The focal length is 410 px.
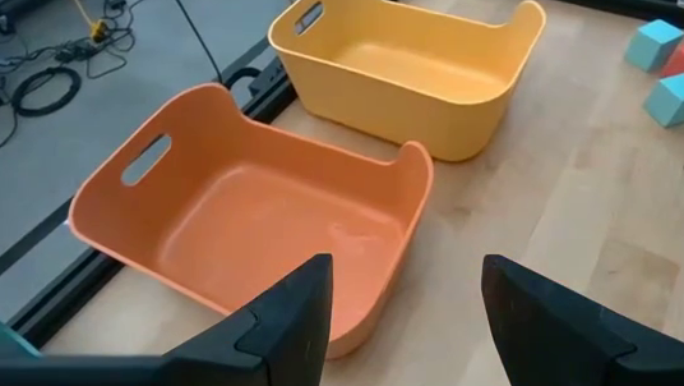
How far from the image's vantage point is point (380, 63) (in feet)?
1.393

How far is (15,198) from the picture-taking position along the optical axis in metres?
1.597

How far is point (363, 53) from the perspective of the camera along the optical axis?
0.435 metres

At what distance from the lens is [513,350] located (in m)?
0.084

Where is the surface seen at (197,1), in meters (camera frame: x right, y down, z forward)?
(-0.771, -1.020, 2.286)

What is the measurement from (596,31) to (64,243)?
1609mm

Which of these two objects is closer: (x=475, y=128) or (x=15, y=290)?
(x=475, y=128)

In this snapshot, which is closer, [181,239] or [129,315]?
[129,315]

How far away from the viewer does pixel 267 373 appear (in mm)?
61

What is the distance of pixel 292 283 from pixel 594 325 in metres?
0.056

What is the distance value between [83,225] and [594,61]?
45.3 centimetres

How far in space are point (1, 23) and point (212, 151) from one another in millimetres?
2710

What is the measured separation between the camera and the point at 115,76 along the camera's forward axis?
77.67 inches

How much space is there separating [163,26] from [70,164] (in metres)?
0.903

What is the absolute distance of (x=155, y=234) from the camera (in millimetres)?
322

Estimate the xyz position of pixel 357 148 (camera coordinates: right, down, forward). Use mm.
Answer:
(15, -39, 367)

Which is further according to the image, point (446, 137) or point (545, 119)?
point (545, 119)

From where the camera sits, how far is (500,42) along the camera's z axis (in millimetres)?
366

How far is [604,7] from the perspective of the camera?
1.430ft

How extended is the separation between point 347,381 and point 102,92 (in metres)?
2.043

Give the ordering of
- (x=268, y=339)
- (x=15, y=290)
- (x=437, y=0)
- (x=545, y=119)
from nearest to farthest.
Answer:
(x=268, y=339), (x=545, y=119), (x=437, y=0), (x=15, y=290)

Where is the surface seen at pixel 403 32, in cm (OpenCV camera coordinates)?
(6.2, -16.0, 41.4)

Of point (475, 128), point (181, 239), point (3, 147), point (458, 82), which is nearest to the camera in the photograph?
point (475, 128)
